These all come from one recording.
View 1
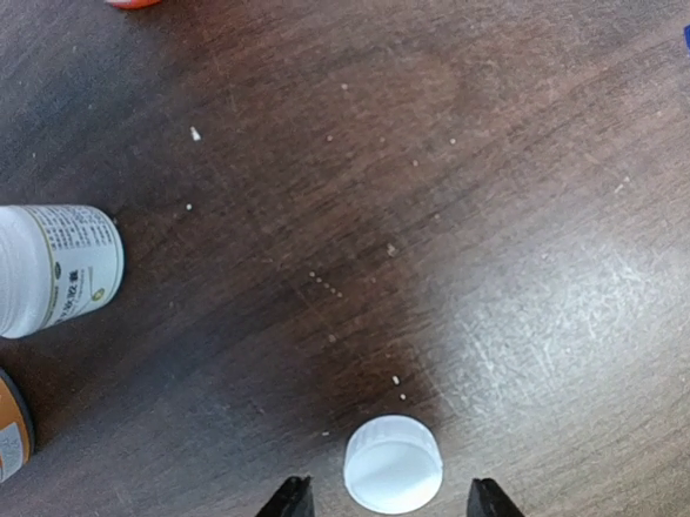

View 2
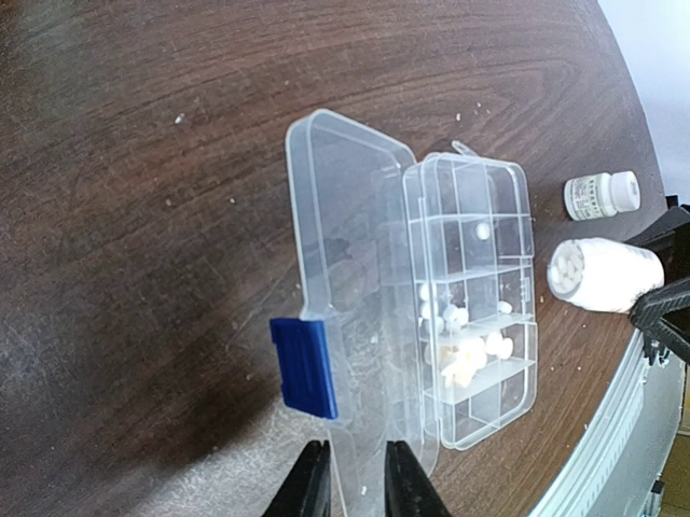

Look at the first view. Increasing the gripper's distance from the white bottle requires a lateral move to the right.
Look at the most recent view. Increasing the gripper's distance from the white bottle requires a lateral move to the left.
